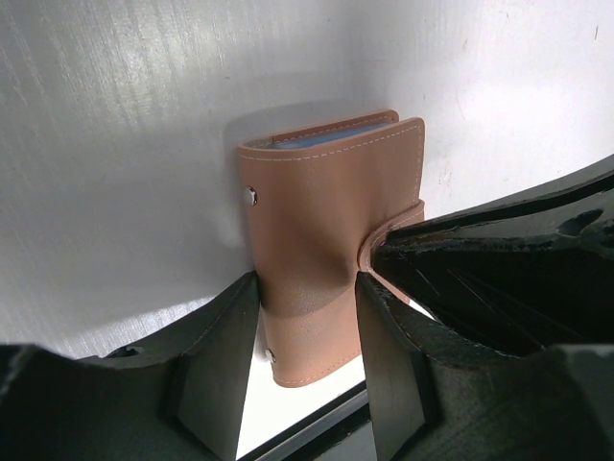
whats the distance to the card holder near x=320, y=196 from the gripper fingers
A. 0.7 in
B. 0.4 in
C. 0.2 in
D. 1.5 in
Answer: D.
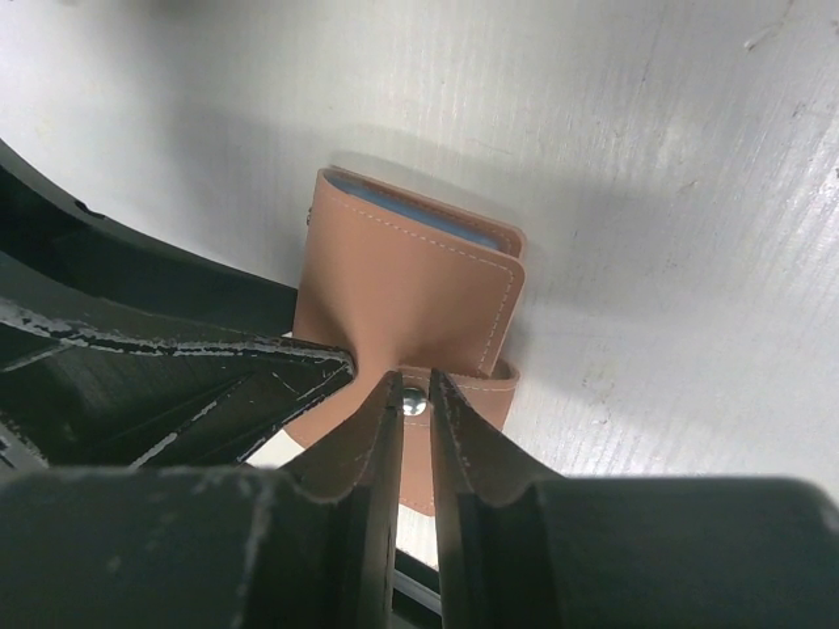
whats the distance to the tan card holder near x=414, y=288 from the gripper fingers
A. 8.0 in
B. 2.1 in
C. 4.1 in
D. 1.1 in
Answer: D.
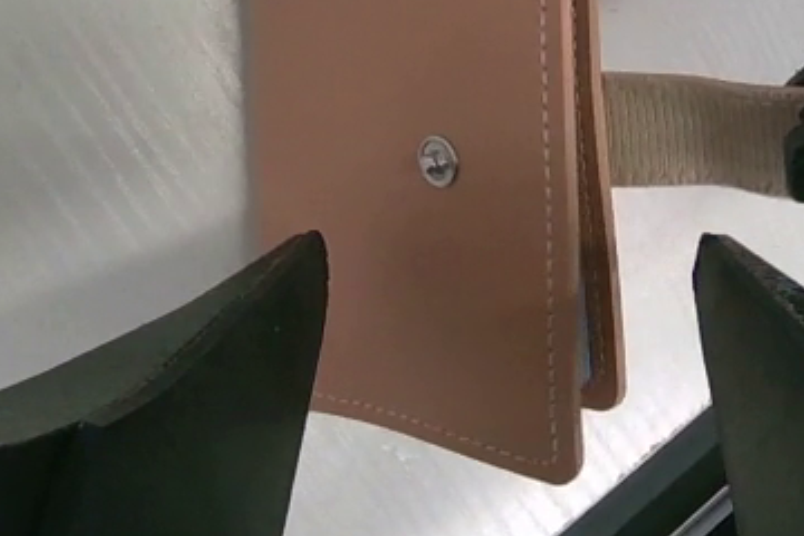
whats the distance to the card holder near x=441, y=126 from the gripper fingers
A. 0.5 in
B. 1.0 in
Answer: B.
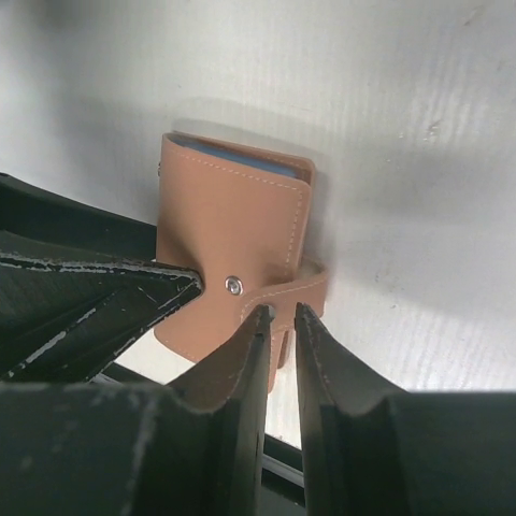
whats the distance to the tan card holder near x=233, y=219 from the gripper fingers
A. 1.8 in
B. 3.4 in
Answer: A.
